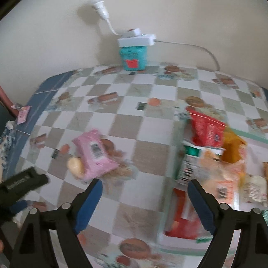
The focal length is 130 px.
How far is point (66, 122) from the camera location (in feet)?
1.065

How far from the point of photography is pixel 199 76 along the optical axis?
1.136 feet

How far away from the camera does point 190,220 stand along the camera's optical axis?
134 millimetres

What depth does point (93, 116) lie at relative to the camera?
1.030 feet

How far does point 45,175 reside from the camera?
0.556 ft

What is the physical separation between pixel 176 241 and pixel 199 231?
44 mm

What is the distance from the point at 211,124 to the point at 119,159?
0.590ft

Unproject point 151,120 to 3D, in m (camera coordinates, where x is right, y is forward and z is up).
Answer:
(0.038, 0.274, 0.029)

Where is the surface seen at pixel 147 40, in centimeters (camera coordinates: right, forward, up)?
(3.3, 30.4, 28.4)

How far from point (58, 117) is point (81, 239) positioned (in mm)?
339

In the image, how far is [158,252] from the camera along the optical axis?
0.440 feet

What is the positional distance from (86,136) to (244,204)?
33.7cm

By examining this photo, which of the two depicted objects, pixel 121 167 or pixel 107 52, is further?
pixel 107 52

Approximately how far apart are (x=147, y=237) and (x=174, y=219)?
0.192 ft

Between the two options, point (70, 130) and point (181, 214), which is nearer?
point (181, 214)

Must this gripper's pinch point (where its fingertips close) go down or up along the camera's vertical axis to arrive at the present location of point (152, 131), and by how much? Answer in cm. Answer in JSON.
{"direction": "up", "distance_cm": 5.4}

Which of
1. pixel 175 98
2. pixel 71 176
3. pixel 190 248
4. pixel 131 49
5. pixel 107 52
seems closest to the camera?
pixel 190 248

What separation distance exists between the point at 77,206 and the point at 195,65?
0.510 metres

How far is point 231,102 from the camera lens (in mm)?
271

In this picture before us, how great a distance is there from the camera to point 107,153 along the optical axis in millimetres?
249

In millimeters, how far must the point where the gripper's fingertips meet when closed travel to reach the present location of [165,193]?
92

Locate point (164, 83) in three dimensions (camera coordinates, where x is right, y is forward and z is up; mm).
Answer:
(86, 342, 149)

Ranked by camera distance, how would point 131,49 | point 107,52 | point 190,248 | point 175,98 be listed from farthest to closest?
1. point 107,52
2. point 131,49
3. point 175,98
4. point 190,248

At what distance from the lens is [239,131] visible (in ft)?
0.638

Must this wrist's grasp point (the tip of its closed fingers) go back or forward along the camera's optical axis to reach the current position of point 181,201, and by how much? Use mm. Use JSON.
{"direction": "forward", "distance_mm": 33}

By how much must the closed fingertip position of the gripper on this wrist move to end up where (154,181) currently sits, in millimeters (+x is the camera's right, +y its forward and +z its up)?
(24, 79, -33)

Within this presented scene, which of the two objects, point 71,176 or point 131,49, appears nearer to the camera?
point 71,176
